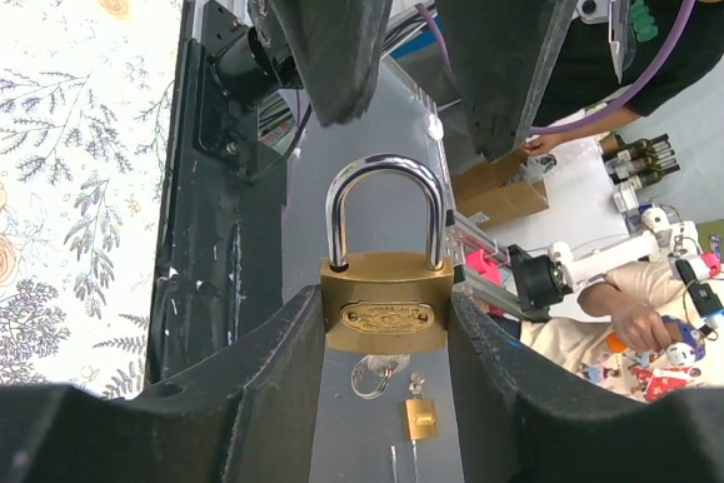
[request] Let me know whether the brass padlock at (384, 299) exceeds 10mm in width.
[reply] yep
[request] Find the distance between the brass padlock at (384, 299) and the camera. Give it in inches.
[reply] Around 5.3in.
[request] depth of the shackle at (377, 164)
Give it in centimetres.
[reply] It's 12.5cm away.
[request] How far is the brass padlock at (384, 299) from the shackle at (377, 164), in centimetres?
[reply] About 3.7cm apart.
